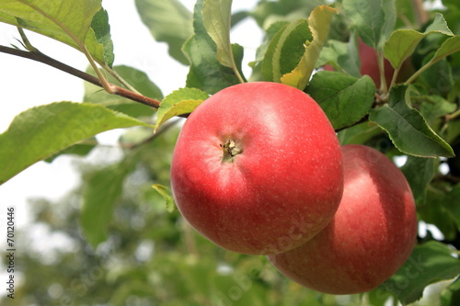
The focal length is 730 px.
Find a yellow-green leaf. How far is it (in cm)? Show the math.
Position in the image: (311, 47)
Endpoints: (294, 86), (327, 6)
Size in the image = sqrt((327 - 294)^2 + (86 - 6)^2) = 87 px
Physical size: about 3.9 cm
Distance from the camera = focal length * physical size / size in the image = 730 * 3.9 / 87 = 32.7 cm
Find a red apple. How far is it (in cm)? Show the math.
Position in the image: (258, 168)
Endpoints: (217, 243), (298, 91)
Size in the image = sqrt((298 - 217)^2 + (243 - 91)^2) = 172 px
Physical size: about 7.1 cm
Distance from the camera = focal length * physical size / size in the image = 730 * 7.1 / 172 = 30.1 cm
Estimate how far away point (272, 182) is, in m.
0.291
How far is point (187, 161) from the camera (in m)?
0.304
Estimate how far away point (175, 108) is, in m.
0.322
